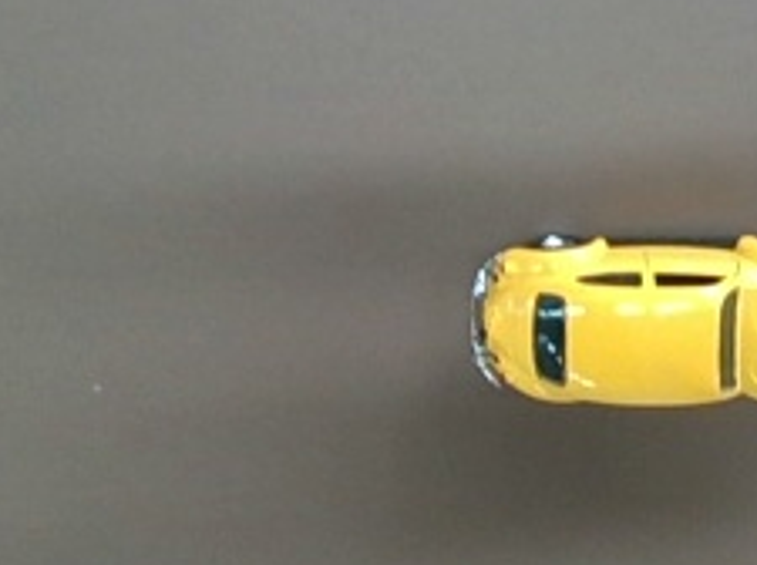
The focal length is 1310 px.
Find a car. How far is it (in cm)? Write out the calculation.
Position in the image: (661, 324)
Edges: (661, 243), (661, 408)
Size in pixels = 408 − 243 = 165 px
Real size ≈ 4.7 cm
Distance = focal length × real size ÷ size in pixels = 1310 × 4.7 ÷ 165 = 37.3 cm
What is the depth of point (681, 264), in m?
0.38
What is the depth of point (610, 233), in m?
0.39
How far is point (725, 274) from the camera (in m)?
0.37
